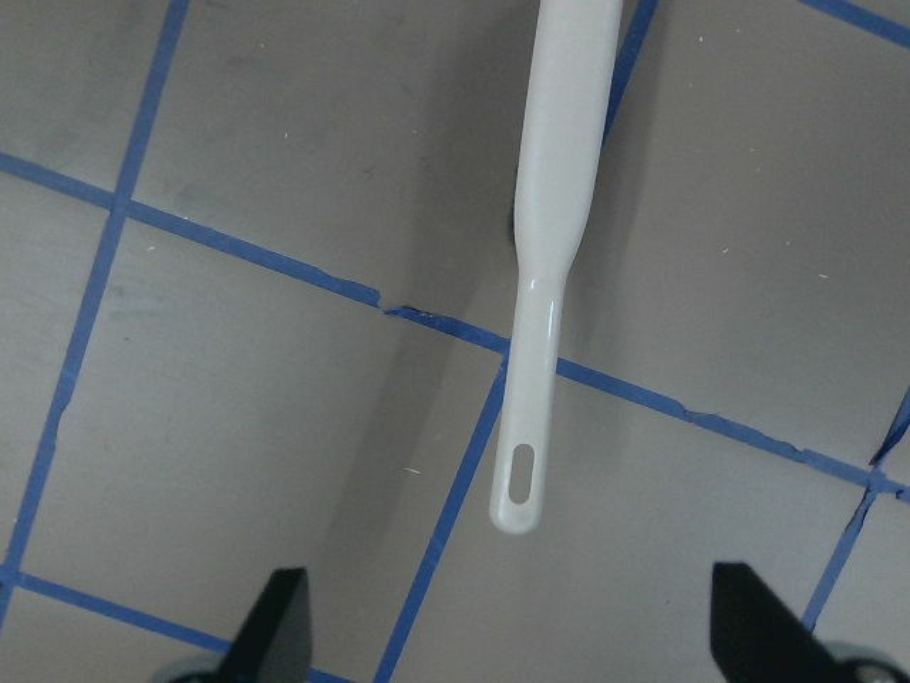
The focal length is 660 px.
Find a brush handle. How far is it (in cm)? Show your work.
Pixel: (522, 448)
Edges: (512, 533), (542, 280)
Apparent span = √((542 - 512)² + (533 - 280)²) = 255 px
Real span ≈ 12.1 cm
Distance = focal length × real span / apparent span = 660 × 12.1 / 255 = 31.3 cm
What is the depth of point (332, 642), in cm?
41.3
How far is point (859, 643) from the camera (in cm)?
41.7
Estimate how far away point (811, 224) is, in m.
0.376
